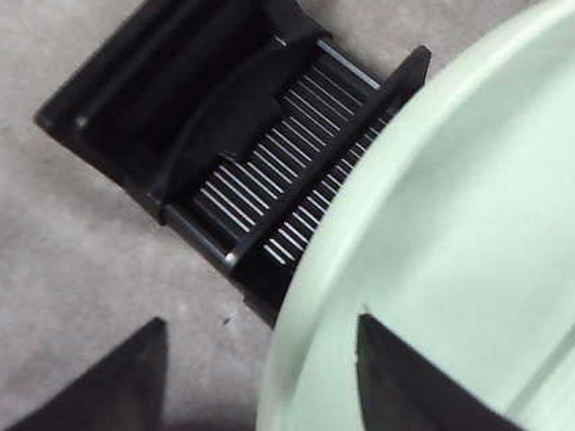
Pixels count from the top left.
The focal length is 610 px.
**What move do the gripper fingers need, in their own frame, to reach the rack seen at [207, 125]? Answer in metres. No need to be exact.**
left 0.02 metres, up 0.00 metres and forward 0.16 metres

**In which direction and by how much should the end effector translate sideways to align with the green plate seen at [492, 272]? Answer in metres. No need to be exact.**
right 0.07 metres

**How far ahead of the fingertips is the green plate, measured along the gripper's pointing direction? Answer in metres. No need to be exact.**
0.05 metres

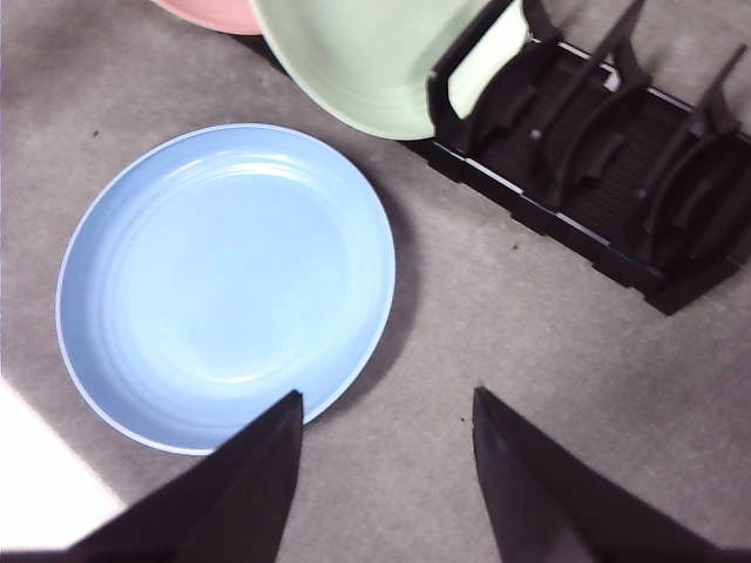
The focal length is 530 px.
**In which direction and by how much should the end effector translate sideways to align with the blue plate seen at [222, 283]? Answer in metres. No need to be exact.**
left 0.10 metres

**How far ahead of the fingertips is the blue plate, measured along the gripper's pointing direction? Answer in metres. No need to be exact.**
0.20 metres

